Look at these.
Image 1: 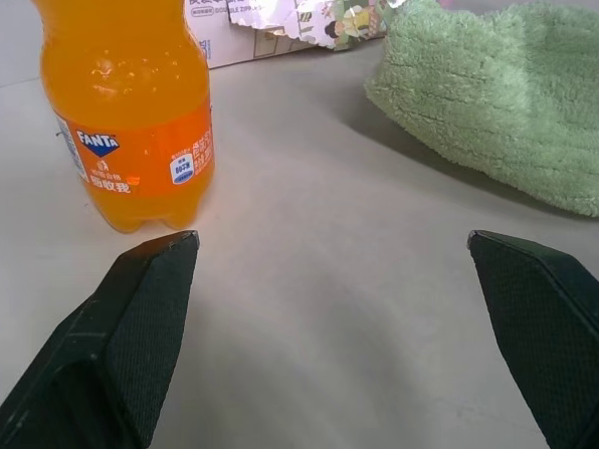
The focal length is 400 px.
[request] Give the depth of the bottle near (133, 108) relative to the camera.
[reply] Roughly 12.2 cm.
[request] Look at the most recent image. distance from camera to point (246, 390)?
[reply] Around 12.9 cm.
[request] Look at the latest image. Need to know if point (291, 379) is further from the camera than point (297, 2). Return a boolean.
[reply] false
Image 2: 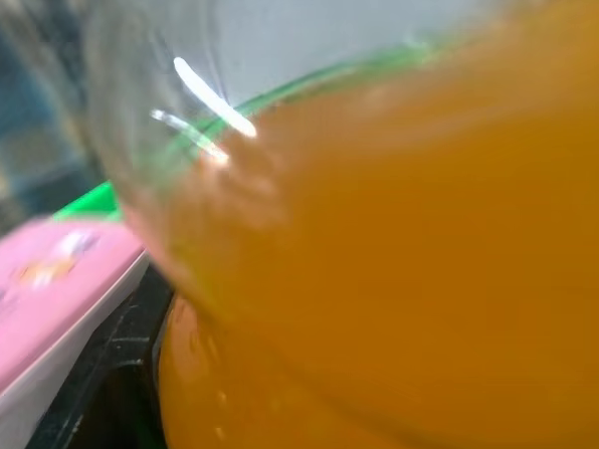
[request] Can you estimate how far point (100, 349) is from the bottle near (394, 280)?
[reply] Straight line: 5.5 cm.
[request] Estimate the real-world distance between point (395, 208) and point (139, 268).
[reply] roughly 5.9 cm
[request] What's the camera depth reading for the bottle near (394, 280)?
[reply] It's 7.6 cm away.
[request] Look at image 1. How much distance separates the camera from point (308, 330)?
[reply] Its depth is about 14.7 cm.
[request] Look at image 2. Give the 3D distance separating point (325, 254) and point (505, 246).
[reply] About 3.9 cm apart.
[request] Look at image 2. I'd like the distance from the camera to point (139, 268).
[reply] It's roughly 7.0 cm from the lens.
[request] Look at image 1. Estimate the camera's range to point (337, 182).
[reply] 20.4 cm from the camera.
